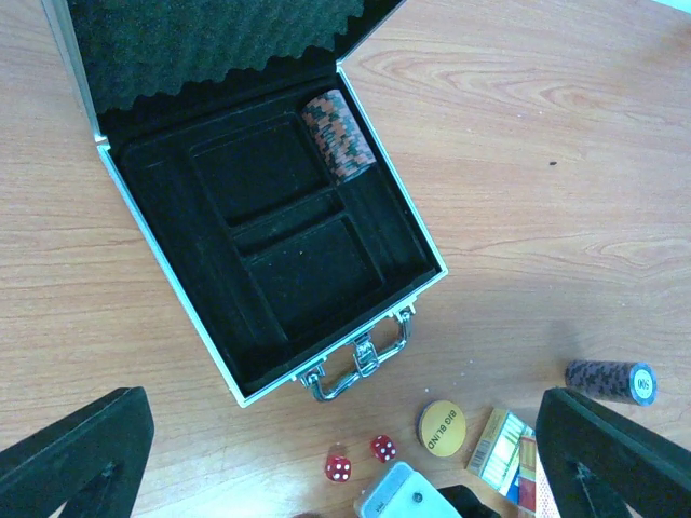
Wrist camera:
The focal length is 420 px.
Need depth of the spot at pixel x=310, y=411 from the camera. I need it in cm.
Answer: 34.0 centimeters.
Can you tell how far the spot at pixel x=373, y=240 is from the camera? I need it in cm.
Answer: 37.1 centimeters.
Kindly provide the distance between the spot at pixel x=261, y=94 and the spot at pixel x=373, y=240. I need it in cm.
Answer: 14.9 centimeters.
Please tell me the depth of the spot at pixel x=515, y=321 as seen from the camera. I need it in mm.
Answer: 434 millimeters.
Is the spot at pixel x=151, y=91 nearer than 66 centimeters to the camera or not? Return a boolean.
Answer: True
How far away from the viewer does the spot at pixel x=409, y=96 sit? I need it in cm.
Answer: 42.9 centimeters.
